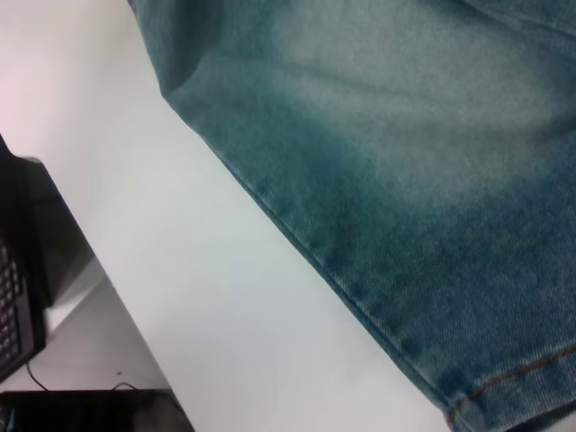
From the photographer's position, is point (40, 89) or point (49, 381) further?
point (49, 381)

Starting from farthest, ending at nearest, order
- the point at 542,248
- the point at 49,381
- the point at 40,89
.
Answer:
the point at 49,381
the point at 40,89
the point at 542,248

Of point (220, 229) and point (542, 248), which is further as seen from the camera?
point (220, 229)

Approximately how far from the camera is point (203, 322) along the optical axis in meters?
0.313

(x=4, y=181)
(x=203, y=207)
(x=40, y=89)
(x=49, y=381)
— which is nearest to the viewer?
(x=203, y=207)

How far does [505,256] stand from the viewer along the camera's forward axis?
0.229 metres

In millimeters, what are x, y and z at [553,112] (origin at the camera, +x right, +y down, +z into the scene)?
(109, -44, 231)

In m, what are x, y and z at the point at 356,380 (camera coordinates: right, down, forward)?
(0.029, 0.075, 0.252)

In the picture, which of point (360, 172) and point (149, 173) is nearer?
point (360, 172)

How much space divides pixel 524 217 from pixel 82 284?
2.111 ft

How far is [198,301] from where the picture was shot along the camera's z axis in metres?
0.319

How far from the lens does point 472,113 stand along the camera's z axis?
0.251 m

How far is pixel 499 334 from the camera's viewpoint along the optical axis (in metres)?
0.219

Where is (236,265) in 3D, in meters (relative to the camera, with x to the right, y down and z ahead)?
(-0.033, 0.027, 0.309)

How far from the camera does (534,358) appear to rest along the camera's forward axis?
20.9cm

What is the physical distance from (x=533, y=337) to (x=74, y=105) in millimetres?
384

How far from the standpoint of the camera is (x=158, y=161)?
1.214 feet

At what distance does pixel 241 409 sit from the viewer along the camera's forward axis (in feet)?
0.932

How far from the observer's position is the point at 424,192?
25.6 cm

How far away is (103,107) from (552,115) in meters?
0.322

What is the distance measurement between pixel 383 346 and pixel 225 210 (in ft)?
0.427

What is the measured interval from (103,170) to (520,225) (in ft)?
0.966

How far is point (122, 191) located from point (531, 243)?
27.1 centimetres
